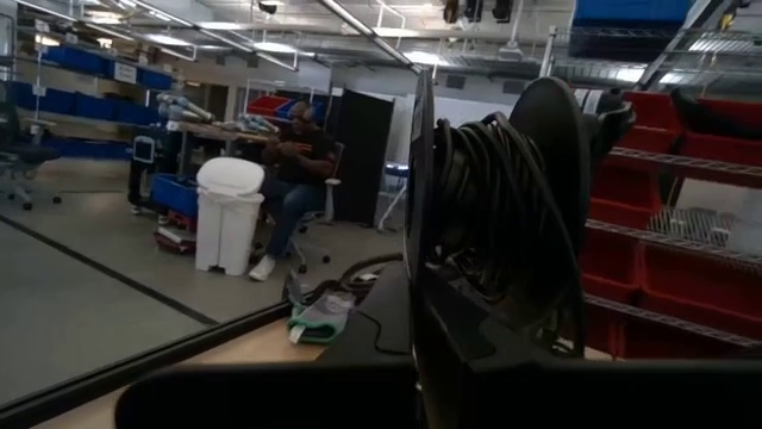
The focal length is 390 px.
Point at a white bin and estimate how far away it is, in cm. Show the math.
Location: (231, 178)
Opposite edges: (225, 272), (231, 157)
Apparent size = sqrt((231 - 225)^2 + (272 - 157)^2) = 115 px
Actual size ≈ 82.2 cm
Depth = focal length * actual size / apparent size = 390 * 82.2 / 115 = 278.8 cm
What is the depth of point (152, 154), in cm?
351.0
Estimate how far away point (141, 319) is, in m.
1.952
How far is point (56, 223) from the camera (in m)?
3.102
